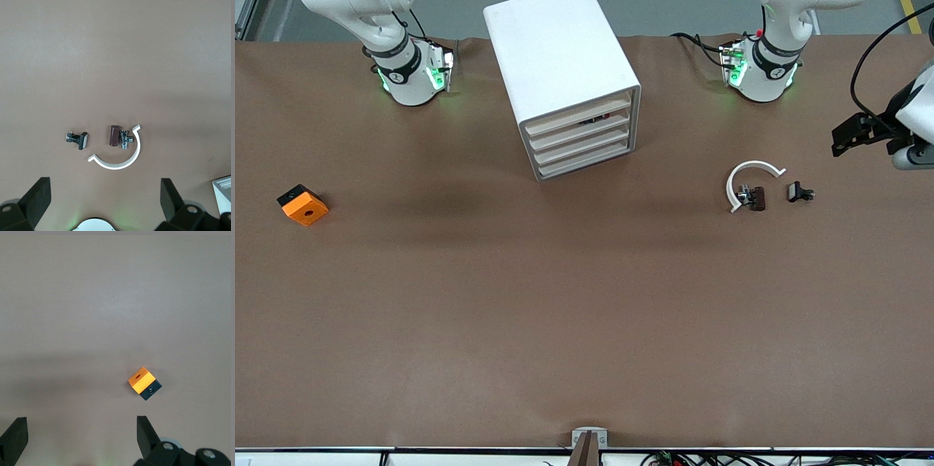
How close are the fingertips to the orange cube @ x=144, y=383, distance-wise? Round it. Answer: Something like 45 centimetres.
